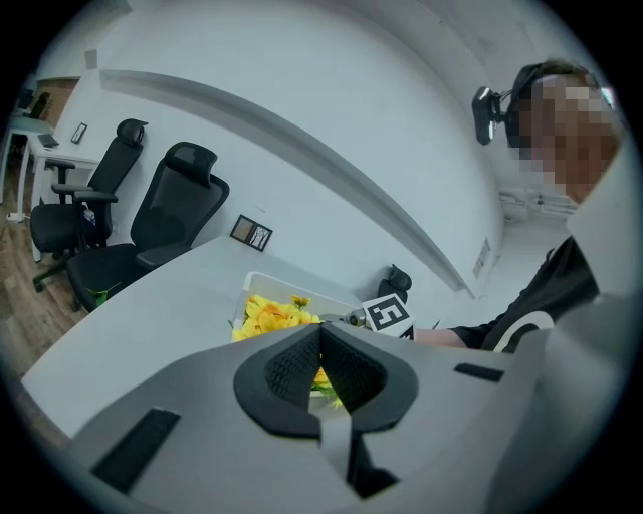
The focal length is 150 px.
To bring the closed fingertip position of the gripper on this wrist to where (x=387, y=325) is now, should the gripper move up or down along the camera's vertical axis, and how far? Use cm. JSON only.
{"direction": "down", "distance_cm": 4.7}

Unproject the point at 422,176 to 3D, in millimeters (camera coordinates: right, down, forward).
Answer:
(752, -567, 920)

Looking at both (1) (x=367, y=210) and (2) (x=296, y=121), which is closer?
(2) (x=296, y=121)

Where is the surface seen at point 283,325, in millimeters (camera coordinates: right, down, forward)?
(-47, 94, 181)

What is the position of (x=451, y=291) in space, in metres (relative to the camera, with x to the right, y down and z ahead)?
(1.824, 0.539, 1.684)

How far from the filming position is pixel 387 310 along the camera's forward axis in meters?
0.208

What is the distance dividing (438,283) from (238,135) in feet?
7.611

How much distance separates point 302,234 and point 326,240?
0.163 metres

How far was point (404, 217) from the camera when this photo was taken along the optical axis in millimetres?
1043

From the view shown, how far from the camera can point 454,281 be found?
5.329 feet

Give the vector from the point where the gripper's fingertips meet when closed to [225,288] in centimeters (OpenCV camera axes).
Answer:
(-30.0, 5.7, 30.7)

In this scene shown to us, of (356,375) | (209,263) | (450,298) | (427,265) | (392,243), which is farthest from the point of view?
(450,298)

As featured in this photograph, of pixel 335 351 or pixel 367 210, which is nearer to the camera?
pixel 335 351

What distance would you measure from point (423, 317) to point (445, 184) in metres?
1.566

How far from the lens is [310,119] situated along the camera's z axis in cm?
64.9

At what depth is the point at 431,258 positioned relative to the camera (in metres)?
1.358

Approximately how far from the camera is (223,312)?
33.2cm

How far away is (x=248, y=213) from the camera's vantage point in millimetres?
844

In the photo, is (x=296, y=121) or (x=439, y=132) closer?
(x=296, y=121)

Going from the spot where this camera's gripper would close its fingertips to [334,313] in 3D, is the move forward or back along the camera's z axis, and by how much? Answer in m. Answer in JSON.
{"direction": "forward", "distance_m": 0.306}

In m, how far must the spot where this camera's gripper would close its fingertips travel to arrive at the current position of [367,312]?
0.134

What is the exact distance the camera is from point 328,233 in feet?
3.305

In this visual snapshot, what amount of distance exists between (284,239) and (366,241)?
0.588 meters

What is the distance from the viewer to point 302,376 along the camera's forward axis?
0.079 m

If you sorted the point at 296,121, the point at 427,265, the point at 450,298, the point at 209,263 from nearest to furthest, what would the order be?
the point at 209,263, the point at 296,121, the point at 427,265, the point at 450,298

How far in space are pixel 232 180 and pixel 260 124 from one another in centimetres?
37.7

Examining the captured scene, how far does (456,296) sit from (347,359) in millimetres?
2729
